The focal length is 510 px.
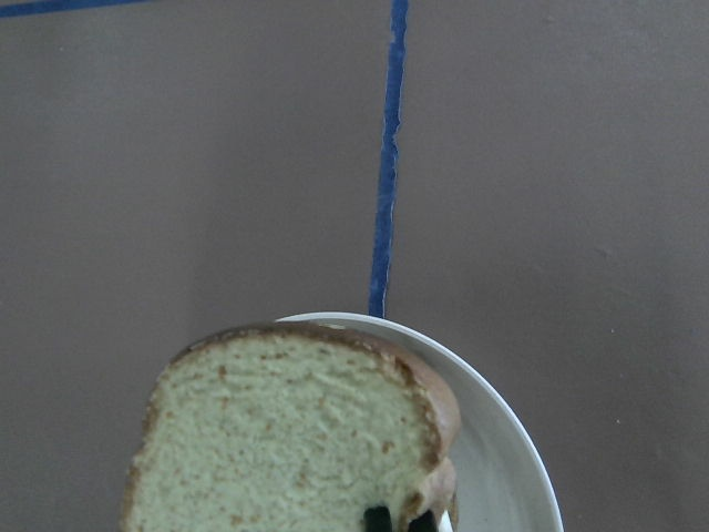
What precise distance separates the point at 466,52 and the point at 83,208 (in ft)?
0.822

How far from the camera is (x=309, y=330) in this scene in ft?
0.486

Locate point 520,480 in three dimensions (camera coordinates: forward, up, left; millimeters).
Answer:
(226, -95, -72)

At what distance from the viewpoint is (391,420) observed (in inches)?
5.39

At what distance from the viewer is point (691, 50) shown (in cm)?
25.2

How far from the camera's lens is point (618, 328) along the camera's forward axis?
24.1 centimetres

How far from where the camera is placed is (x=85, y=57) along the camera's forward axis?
344 millimetres

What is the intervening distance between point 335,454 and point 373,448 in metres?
0.011

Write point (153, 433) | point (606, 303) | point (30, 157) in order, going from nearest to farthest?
point (153, 433) → point (606, 303) → point (30, 157)

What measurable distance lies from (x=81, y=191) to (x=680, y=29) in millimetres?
353

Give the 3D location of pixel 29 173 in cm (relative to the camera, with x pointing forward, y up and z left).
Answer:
(34.0, 6.0, 21.7)

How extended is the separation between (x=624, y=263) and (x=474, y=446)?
112 millimetres

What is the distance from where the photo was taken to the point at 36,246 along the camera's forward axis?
0.328 m

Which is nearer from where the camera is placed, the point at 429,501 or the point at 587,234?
the point at 429,501

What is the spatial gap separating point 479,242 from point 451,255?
15 mm

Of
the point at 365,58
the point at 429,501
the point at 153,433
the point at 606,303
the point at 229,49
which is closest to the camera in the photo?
the point at 429,501

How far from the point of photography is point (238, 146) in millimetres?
304

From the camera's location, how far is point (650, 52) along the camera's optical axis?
25.7cm

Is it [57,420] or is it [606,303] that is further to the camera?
[57,420]

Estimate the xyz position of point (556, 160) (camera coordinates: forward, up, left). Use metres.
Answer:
(0.259, 0.053, -0.102)

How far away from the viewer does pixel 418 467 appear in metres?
0.133

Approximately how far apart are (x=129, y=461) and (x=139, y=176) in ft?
0.553
